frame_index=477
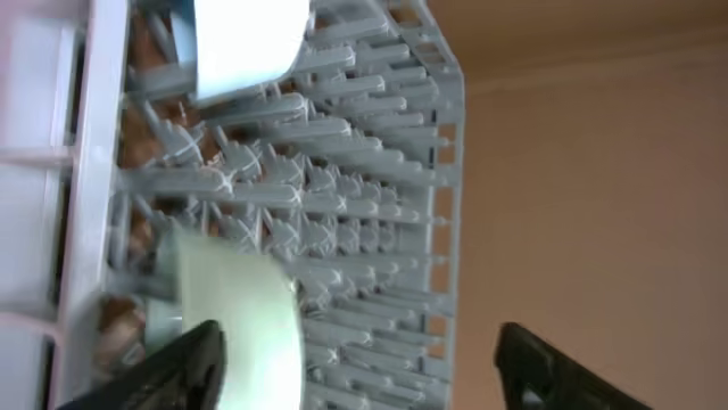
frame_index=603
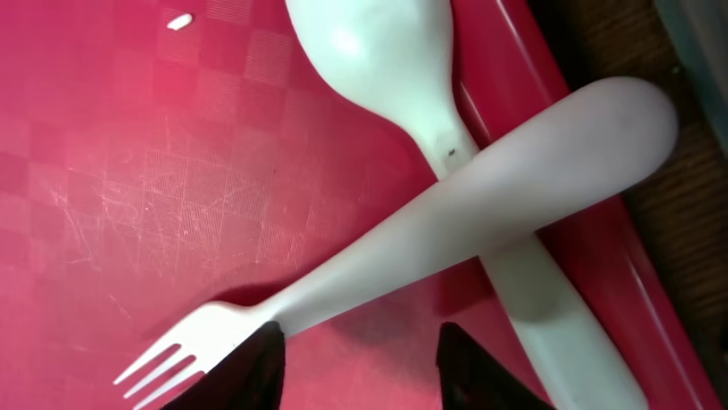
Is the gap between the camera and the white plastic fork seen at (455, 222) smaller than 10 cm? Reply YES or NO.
YES

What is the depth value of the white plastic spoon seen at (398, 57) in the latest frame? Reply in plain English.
Relative to the camera, the white plastic spoon seen at (398, 57) in the latest frame sits at a depth of 8.6 cm.

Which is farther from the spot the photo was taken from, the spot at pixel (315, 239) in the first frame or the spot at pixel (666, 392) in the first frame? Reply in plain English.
From the camera's viewpoint, the farther of the spot at pixel (315, 239) in the first frame and the spot at pixel (666, 392) in the first frame is the spot at pixel (666, 392) in the first frame.

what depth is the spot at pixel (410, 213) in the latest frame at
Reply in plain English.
The spot at pixel (410, 213) in the latest frame has a depth from the camera of 9.0 cm.

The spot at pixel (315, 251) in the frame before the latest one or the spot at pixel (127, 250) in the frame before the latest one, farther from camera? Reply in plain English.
Ranking the spot at pixel (315, 251) in the frame before the latest one and the spot at pixel (127, 250) in the frame before the latest one by depth, the farther comes out as the spot at pixel (315, 251) in the frame before the latest one.

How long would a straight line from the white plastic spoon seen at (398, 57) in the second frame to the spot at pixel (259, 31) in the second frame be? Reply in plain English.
Going straight from the white plastic spoon seen at (398, 57) in the second frame to the spot at pixel (259, 31) in the second frame covers 3.8 cm.

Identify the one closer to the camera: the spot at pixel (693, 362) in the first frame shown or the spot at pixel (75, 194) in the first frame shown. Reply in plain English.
Weighing the spot at pixel (693, 362) in the first frame shown against the spot at pixel (75, 194) in the first frame shown for camera distance, the nearer is the spot at pixel (75, 194) in the first frame shown.

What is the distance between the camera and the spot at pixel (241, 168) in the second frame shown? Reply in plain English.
The spot at pixel (241, 168) in the second frame shown sits 10.5 cm from the camera.

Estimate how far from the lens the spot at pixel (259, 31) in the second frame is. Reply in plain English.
Seen from the camera, the spot at pixel (259, 31) in the second frame lies at a depth of 9.5 cm.

